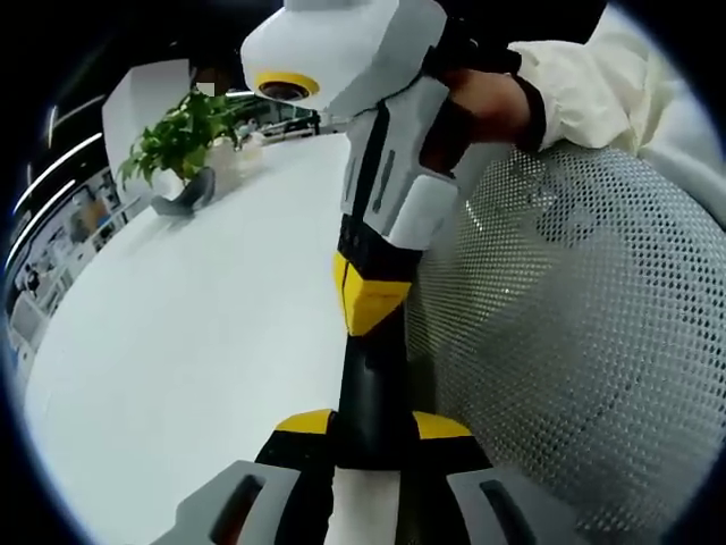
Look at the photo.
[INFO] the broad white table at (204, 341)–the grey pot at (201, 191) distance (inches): 18.1
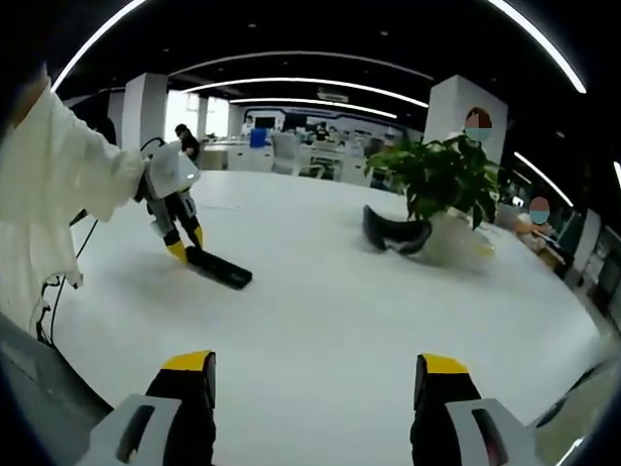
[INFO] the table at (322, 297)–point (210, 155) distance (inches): 120.5
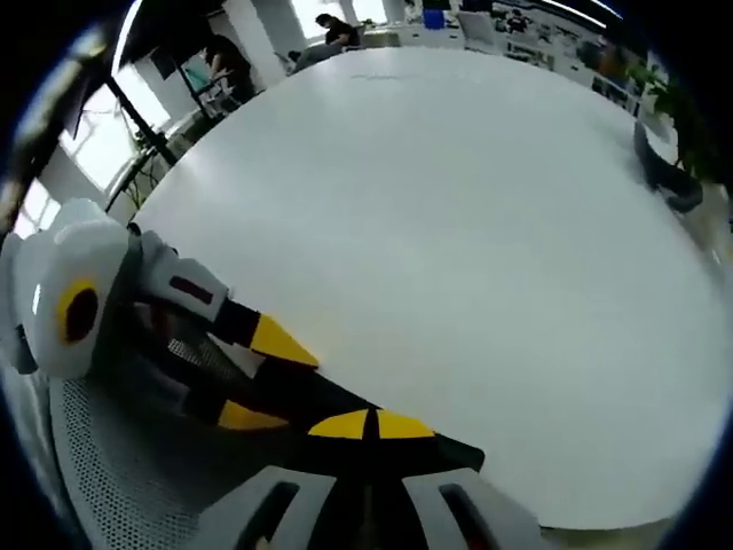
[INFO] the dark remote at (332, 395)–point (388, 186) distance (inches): 7.1
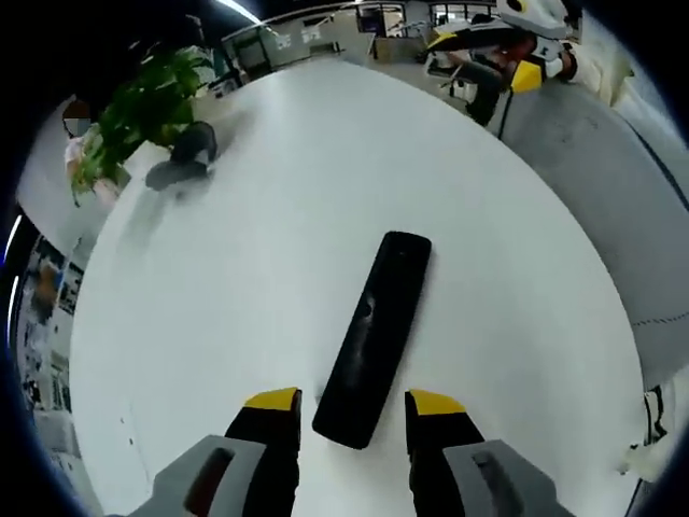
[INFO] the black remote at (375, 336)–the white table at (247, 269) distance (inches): 5.2
